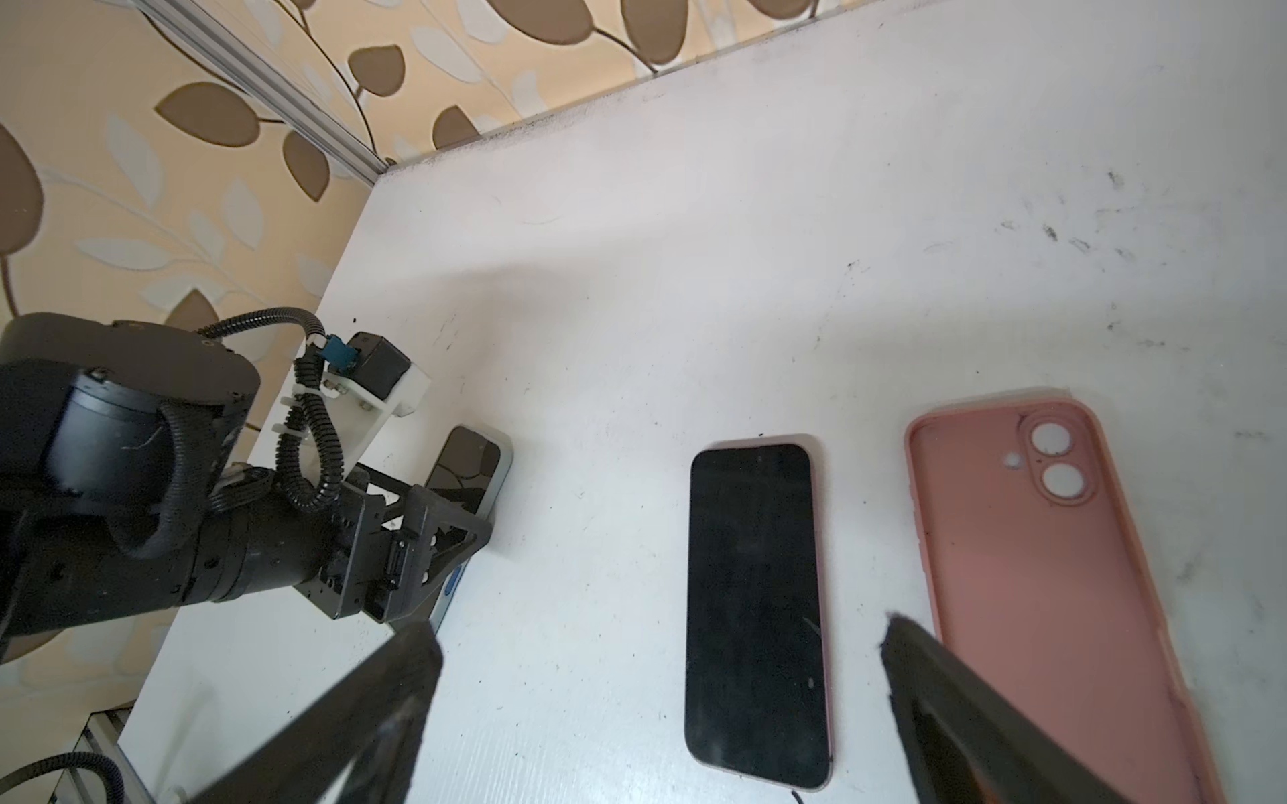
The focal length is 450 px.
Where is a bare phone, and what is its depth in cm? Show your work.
Location: (756, 605)
Edge pixels: (686, 624), (821, 615)
Span in pixels = sqrt((821 - 686)^2 + (624 - 615)^2) = 135 px
Real span: about 7.0 cm
Distance from the camera = focal length * real span / span in pixels = 450 * 7.0 / 135 = 23.3 cm
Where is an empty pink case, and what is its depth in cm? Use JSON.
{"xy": [1031, 591], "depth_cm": 18.8}
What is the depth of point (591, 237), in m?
0.41
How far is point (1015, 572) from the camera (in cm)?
19.2
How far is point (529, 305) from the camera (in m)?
0.41
